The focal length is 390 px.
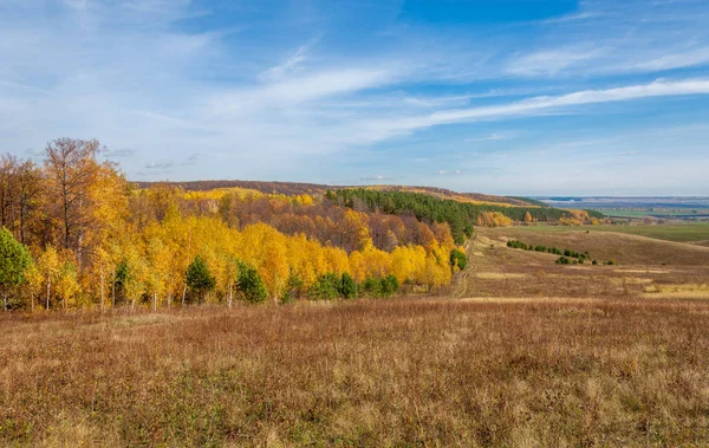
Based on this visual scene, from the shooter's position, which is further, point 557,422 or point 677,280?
point 677,280

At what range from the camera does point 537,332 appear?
43.0 feet

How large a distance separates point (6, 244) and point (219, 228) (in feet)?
62.6

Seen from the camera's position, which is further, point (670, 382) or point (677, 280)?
point (677, 280)

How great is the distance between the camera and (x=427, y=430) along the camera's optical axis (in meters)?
6.26

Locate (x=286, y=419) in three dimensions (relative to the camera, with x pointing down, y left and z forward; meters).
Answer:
(3.47, 1.21, 6.88)

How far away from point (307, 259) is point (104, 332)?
113 ft

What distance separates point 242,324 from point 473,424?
1185cm

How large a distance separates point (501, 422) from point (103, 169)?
3736 centimetres

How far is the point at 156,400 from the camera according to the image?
24.8 feet

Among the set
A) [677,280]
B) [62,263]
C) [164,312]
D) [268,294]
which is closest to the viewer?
[164,312]

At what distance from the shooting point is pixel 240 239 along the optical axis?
43031mm

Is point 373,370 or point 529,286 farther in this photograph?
point 529,286

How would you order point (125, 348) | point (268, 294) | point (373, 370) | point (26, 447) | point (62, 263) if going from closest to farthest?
point (26, 447) → point (373, 370) → point (125, 348) → point (62, 263) → point (268, 294)

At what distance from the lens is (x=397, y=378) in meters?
8.65

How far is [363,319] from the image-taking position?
55.3 feet

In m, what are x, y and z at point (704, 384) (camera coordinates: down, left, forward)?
(3.15, -6.86, 7.57)

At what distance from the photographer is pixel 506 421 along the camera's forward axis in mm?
6441

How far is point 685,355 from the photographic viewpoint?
9.81 m

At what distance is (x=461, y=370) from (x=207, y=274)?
2914cm

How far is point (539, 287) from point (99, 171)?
5981cm

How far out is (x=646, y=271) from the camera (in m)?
75.9

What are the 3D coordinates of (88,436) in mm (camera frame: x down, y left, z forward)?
(3387, 4243, 6160)
